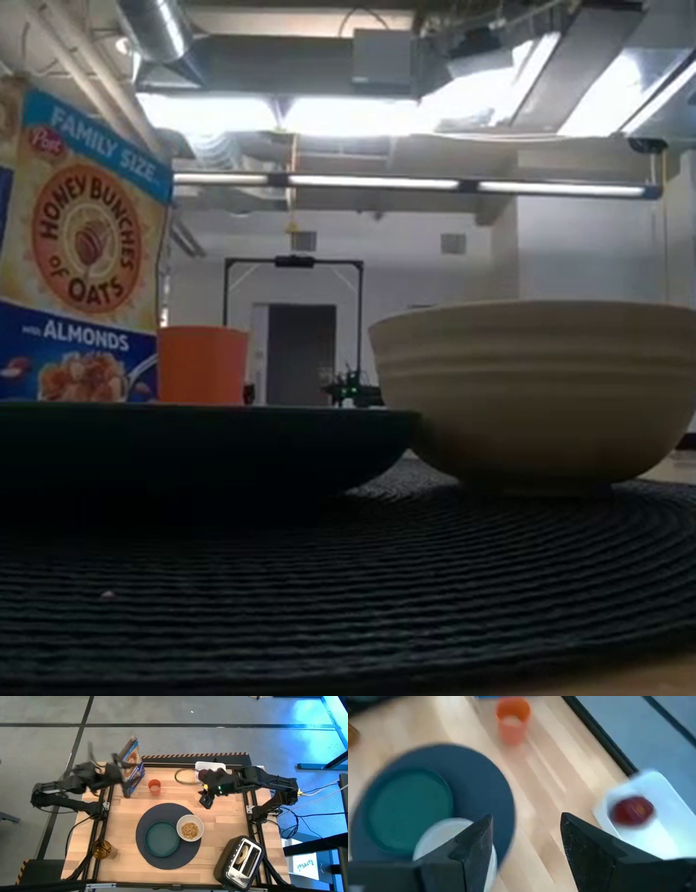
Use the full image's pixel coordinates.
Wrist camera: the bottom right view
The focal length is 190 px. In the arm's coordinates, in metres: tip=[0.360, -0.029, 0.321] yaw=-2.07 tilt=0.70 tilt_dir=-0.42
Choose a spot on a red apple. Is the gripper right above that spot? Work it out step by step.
Red apple: pixel (632, 811)
Going straight down, the gripper lands at: (521, 848)
Error right in the picture ≈ 0.213 m
Error up in the picture ≈ 0.066 m
Picture right, in the arm's axes = (cos(yaw), sin(yaw)) = (cos(-2.07), sin(-2.07)) = (-0.479, -0.878)
Picture up, in the arm's axes = (-sin(yaw), cos(yaw)) = (0.878, -0.479)
Move = error right × picture right + error up × picture up = 0.213 × (-0.479, -0.878) + 0.066 × (0.878, -0.479) = (-0.044, -0.219) m
New position = tip + move = (0.360, -0.029) + (-0.044, -0.219) = (0.316, -0.248) m
Distance to move = √((-0.044)² + (-0.219)²) = 0.223 m
Lined up (within 0.02 m)? 0.223 ≥ 0.02, so no
